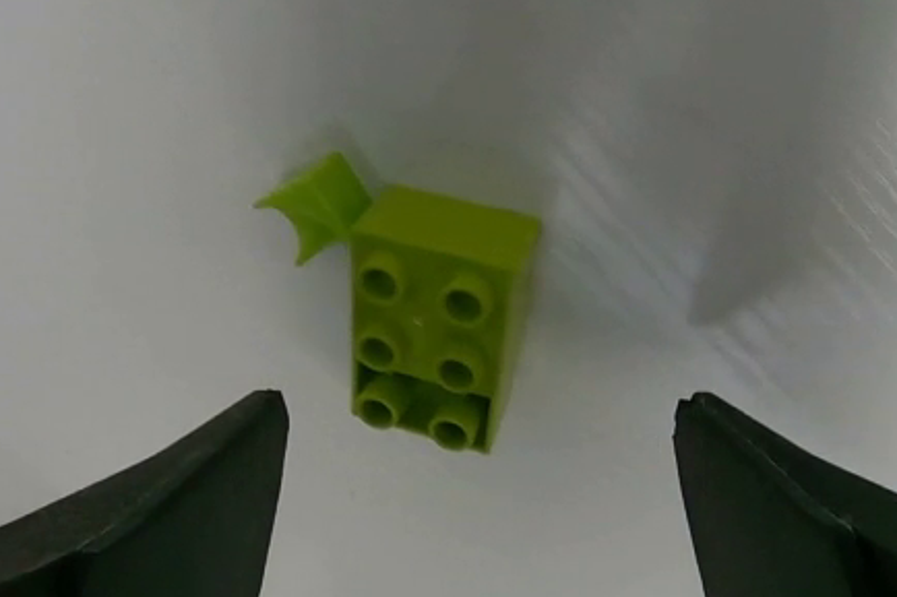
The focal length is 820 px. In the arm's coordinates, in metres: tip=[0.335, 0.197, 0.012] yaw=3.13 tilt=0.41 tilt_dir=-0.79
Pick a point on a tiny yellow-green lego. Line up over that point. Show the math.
Tiny yellow-green lego: pixel (441, 263)
Where the gripper would land: (492, 374)
Offset right in the picture ≈ -0.009 m
Offset up in the picture ≈ 0.023 m
Picture right, in the arm's axes = (cos(yaw), sin(yaw)) = (cos(3.13), sin(3.13)) = (-1.000, 0.012)
Picture up, in the arm's axes = (-sin(yaw), cos(yaw)) = (-0.012, -1.000)
Move = offset right · picture right + offset up · picture up = -0.009 · (-1.000, 0.012) + 0.023 · (-0.012, -1.000) = (0.009, -0.023) m
Target = tip + move = (0.335, 0.197) + (0.009, -0.023) = (0.344, 0.174) m
Length of the move = √(0.009² + (-0.023)²) = 0.025 m
Lined up to begin with (within 0.02 m)? 0.025 ≥ 0.02, so no
